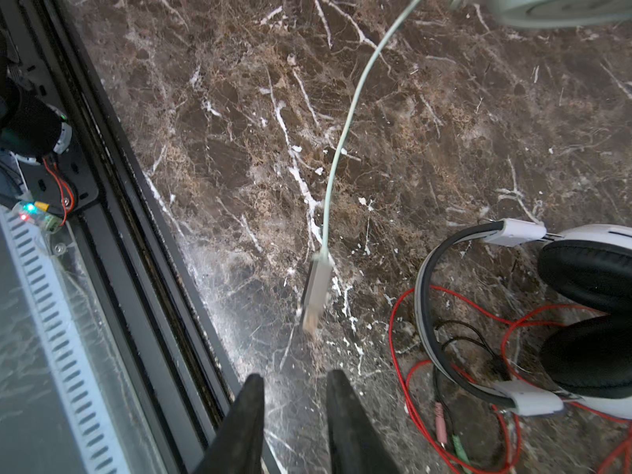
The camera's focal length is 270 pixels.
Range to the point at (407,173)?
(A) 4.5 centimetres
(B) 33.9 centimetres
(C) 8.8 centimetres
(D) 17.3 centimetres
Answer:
(B)
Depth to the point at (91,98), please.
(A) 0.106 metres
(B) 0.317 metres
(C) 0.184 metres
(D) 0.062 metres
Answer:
(B)
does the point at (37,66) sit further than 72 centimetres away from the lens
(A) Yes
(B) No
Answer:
(B)
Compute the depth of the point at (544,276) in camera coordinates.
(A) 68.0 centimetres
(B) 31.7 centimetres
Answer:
(B)
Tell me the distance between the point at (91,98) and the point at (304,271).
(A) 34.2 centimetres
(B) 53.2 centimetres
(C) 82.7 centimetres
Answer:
(A)
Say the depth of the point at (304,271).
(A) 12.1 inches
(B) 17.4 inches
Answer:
(A)
